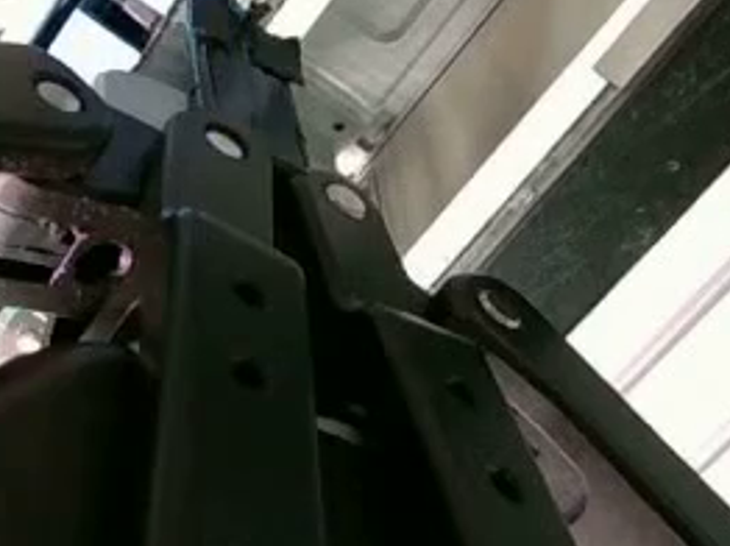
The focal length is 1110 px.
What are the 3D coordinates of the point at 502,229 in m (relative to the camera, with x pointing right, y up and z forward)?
(0.021, 0.007, 0.183)

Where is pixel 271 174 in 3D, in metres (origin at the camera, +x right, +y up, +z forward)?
(-0.011, 0.012, 0.134)

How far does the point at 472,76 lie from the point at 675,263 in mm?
110

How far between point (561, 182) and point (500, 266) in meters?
0.017

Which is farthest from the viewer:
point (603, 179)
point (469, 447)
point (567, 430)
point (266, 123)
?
point (603, 179)

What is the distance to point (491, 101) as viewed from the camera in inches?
11.11

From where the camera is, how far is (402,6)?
1.107ft

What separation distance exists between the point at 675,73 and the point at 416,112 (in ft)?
0.569

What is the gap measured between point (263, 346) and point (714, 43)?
108 mm

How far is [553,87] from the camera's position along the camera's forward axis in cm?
17.9

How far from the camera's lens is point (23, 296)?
108 millimetres

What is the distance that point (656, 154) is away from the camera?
6.96 inches

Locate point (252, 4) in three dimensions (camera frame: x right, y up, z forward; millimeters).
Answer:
(-19, 46, 186)

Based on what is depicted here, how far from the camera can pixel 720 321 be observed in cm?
39.2

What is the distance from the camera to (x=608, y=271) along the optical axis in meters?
0.185

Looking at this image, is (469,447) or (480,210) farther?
(480,210)

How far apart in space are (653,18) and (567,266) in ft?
0.133

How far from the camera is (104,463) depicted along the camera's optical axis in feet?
0.260

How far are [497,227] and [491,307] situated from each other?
0.193 feet

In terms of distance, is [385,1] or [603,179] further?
[385,1]

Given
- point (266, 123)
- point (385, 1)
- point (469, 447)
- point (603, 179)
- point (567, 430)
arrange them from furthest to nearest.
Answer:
point (385, 1), point (603, 179), point (266, 123), point (567, 430), point (469, 447)

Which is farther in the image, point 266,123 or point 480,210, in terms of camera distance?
point 480,210

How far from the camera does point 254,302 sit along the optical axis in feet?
0.310
